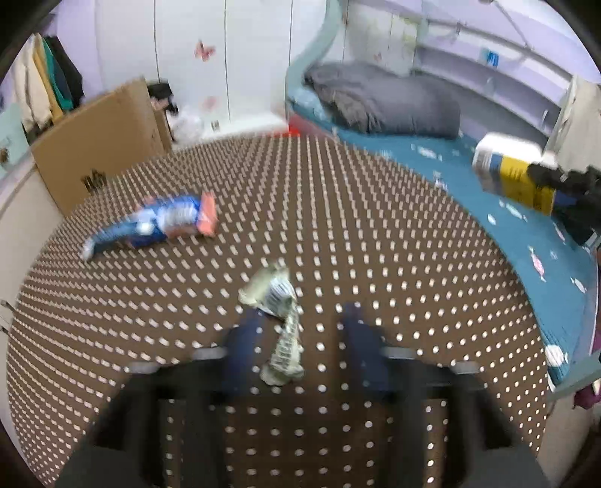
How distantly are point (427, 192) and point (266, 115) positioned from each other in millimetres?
1337

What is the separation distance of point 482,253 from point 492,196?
891 mm

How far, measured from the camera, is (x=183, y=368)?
6.5cm

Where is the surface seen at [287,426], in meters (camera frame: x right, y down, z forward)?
(-0.007, 0.087, 0.090)

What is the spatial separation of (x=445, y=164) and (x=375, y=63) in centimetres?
109.2

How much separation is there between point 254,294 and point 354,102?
105.8 centimetres

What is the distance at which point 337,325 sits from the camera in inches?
5.01

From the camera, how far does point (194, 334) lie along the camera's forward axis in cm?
12.0

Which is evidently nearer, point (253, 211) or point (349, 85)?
point (253, 211)

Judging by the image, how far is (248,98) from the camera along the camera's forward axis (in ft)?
3.879

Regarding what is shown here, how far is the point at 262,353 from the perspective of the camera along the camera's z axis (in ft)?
0.371

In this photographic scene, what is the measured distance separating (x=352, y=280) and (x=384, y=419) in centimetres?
9.0

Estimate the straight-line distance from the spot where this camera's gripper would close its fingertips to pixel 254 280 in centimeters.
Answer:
3.7

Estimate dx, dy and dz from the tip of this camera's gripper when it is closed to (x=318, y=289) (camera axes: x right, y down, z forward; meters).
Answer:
(0.010, -0.011, 0.013)

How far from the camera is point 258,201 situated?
0.196 m

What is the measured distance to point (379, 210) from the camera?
7.54 inches

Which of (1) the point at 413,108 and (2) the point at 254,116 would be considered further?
(2) the point at 254,116

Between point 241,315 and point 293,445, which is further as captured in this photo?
point 241,315

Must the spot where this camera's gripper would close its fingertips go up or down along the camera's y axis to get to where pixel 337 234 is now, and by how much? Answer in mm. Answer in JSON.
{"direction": "up", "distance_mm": 47}

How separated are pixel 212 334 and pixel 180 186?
0.168 m

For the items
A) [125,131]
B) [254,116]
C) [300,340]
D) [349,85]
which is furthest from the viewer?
[254,116]

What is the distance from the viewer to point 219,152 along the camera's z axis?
26.1cm

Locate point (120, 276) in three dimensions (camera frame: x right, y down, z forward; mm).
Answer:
(-147, 21, 143)

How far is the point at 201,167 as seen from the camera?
0.237 meters

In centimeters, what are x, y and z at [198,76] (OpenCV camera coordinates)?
(-59.4, -99.8, 93.5)

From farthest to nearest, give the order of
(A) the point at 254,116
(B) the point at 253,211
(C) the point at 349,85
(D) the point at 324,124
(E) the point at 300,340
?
(A) the point at 254,116 → (D) the point at 324,124 → (C) the point at 349,85 → (B) the point at 253,211 → (E) the point at 300,340

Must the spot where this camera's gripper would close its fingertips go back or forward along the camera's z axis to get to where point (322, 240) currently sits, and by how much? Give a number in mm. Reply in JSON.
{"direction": "forward", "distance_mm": 38}
